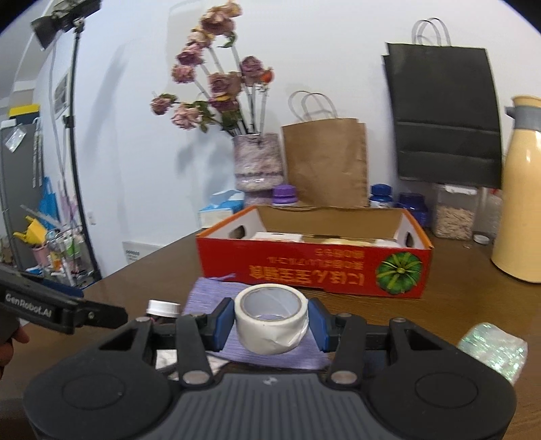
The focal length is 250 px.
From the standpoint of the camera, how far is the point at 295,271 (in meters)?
0.325

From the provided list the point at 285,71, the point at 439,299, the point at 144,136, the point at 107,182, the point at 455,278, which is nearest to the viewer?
the point at 439,299

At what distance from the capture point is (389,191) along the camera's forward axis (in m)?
0.543

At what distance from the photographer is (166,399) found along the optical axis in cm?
4.5

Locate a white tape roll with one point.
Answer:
[271,320]

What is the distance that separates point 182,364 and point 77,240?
1.768 m

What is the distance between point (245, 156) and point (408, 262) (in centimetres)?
46.4

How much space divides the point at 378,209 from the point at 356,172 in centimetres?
12.8

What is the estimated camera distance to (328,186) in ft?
1.896

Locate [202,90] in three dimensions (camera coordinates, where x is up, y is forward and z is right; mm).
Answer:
(520, 712, -233)

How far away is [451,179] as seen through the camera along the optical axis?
1.349ft

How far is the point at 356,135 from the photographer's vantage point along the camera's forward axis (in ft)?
1.733

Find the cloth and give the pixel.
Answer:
(216, 298)

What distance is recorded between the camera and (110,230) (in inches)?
48.72

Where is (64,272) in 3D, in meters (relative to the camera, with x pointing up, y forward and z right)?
(-0.199, 1.295, -1.434)

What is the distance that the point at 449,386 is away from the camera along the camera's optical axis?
43 millimetres

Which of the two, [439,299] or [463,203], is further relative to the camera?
[463,203]

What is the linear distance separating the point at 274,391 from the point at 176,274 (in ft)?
1.315

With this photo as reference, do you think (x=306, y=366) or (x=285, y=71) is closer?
(x=306, y=366)
